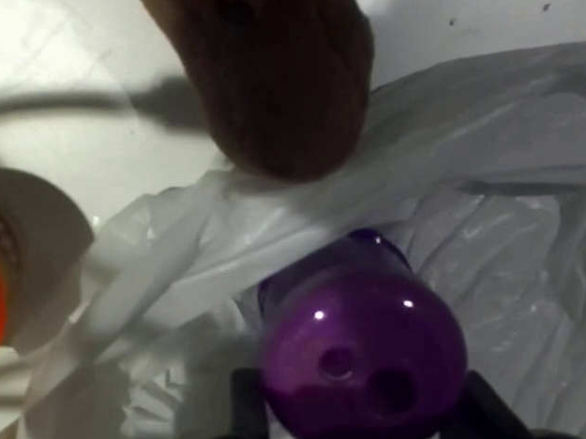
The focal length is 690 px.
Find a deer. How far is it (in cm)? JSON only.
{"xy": [275, 81], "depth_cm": 13.9}
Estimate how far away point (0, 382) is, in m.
0.212
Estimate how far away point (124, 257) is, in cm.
19.5
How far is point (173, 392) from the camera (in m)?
0.206
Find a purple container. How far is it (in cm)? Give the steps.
Pixel: (365, 341)
Edge pixels: (268, 403), (446, 303)
Span in the image = √((446 - 268)² + (403 - 303)²) = 204 px
Physical span ≈ 4.4 cm
Depth = focal length × physical span / span in the image = 690 × 4.4 / 204 = 14.9 cm
